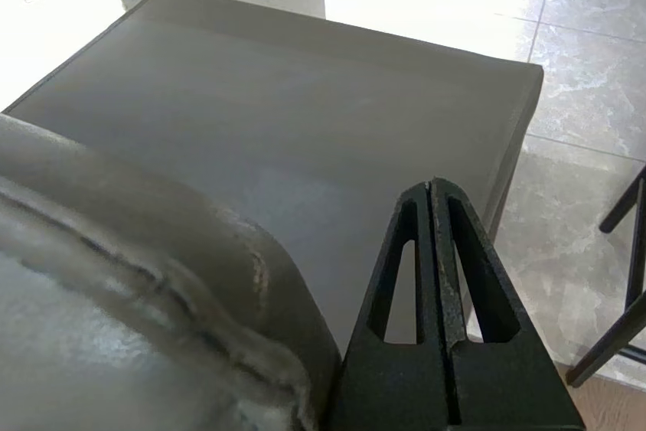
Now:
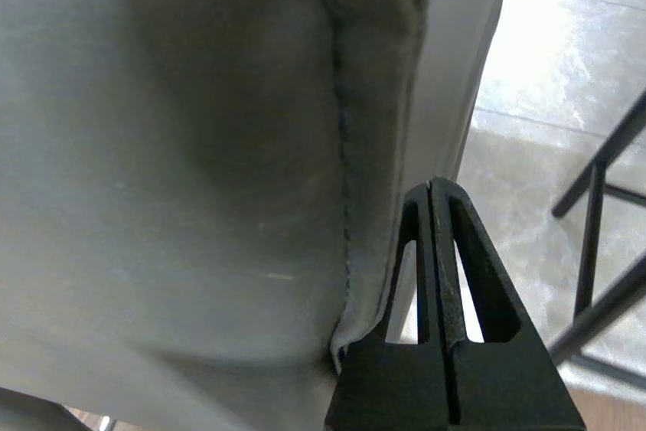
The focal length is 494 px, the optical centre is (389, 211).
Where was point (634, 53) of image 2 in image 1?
out of view
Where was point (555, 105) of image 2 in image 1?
[600, 133]
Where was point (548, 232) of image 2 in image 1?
[596, 245]
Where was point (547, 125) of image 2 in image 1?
[594, 150]
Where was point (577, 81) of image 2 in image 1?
[621, 113]
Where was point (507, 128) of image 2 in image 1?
[555, 153]
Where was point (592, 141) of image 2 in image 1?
[637, 165]
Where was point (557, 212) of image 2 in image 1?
[604, 227]
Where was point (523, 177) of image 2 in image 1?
[571, 196]
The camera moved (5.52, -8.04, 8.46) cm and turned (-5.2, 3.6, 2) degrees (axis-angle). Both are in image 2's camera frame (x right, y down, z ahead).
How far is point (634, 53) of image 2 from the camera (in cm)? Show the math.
Match in image 1: out of view, so can't triangulate
Estimated depth ~ 137.2 cm
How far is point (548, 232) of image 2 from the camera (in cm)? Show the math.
Match in image 1: (596, 245)
Lens distortion: small
Corrected for the turn = (596, 245) rotated by (5.2, -3.6, -2) degrees = (560, 193)
Shift in y = 193 - 232 = -39 px
Pixels from centre = 193 - 211 = -18 px
Depth = (focal length * move down - pixels from centre * move ahead) / shift = (494 * (-8.04) - (-18) * 8.46) / (-39) = (-3971.76 - (-152.28)) / (-39) = -3819.48 / (-39) = 97.9 cm
